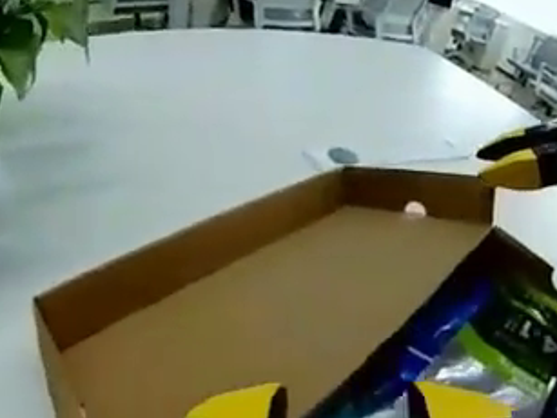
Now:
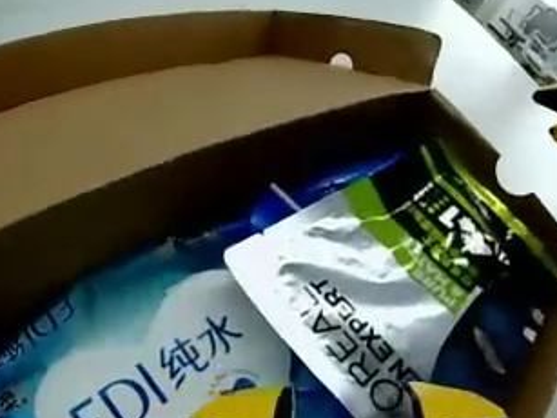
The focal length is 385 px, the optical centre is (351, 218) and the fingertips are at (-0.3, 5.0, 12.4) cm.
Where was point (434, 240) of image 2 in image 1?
[519, 352]
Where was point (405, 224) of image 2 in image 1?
[498, 346]
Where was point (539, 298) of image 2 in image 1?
out of view
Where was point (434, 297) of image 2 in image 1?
[526, 394]
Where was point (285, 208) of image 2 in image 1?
[420, 360]
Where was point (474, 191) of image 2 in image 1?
[540, 302]
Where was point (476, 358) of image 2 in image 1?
out of view
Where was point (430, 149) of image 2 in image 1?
[503, 280]
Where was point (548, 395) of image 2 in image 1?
out of view
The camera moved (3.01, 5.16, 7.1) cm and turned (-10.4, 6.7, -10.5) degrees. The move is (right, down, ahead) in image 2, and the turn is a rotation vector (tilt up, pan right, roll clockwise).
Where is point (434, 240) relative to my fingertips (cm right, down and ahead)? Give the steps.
Match in image 1: (519, 352)
Lens distortion: too large to triangulate
Estimated depth: about 17.8 cm
Right of the camera = (x - centre x) * depth / focal length = (434 - 351) * 17.8 / 385 = 3.8 cm
Down from the camera = (y - centre y) * depth / focal length = (240 - 218) * 17.8 / 385 = 1.0 cm
From the fingertips = (right, down, depth) - fingertips = (3.8, 1.0, 17.8) - (-0.3, 5.0, 12.4) = (4.1, -4.0, 5.4) cm
Between the fingers? no
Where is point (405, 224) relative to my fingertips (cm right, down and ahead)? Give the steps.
Match in image 1: (498, 346)
Lens distortion: too large to triangulate
Estimated depth: about 17.7 cm
Right of the camera = (x - centre x) * depth / focal length = (405 - 351) * 17.7 / 385 = 2.5 cm
Down from the camera = (y - centre y) * depth / focal length = (224 - 218) * 17.7 / 385 = 0.3 cm
From the fingertips = (right, down, depth) - fingertips = (2.5, 0.3, 17.7) - (-0.3, 5.0, 12.4) = (2.8, -4.7, 5.3) cm
Between the fingers? no
